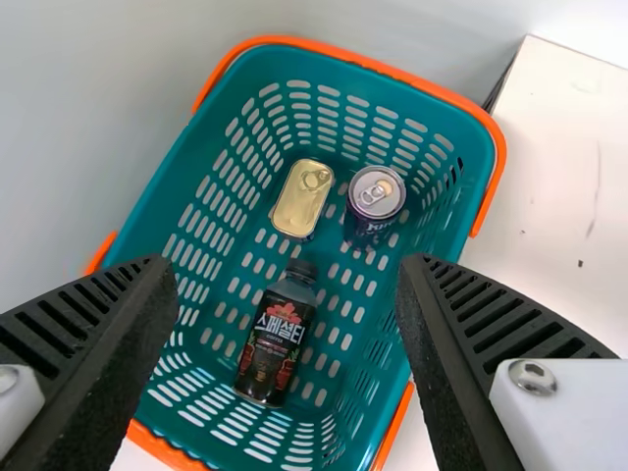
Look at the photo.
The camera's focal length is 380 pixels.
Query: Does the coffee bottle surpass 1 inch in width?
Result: Yes.
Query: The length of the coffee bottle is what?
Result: About 6.3 inches.
